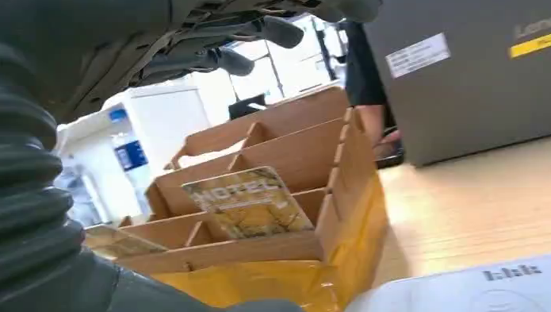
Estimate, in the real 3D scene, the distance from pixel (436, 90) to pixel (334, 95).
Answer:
16.5 centimeters
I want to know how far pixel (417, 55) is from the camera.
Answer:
38.0 centimeters
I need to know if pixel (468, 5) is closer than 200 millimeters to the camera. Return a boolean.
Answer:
false
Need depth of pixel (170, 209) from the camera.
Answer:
34.1 centimeters
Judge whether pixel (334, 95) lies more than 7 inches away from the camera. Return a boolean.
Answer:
true
